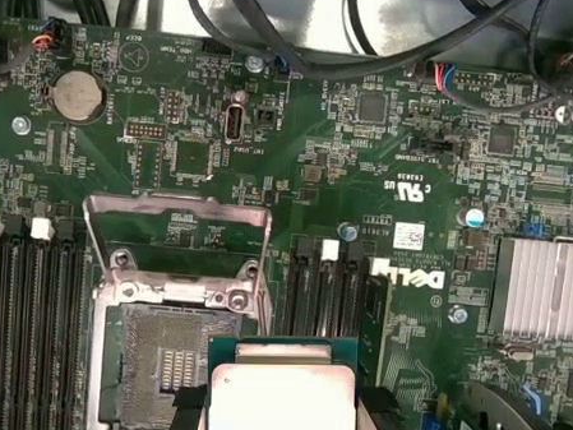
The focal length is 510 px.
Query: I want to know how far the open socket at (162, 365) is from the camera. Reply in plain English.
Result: I'd say 21.7 centimetres.
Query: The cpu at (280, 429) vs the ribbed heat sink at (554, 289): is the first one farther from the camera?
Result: no
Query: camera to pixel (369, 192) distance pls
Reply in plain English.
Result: Around 22.3 centimetres.
